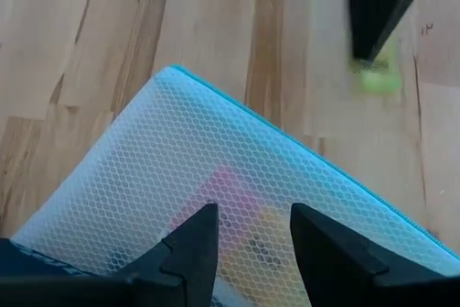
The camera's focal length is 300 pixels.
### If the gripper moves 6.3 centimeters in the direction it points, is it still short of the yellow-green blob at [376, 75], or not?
Yes

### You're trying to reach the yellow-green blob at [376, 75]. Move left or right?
right

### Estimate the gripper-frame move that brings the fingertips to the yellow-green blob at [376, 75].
Right by 10.1 centimeters, then up by 4.4 centimeters, then forward by 14.1 centimeters

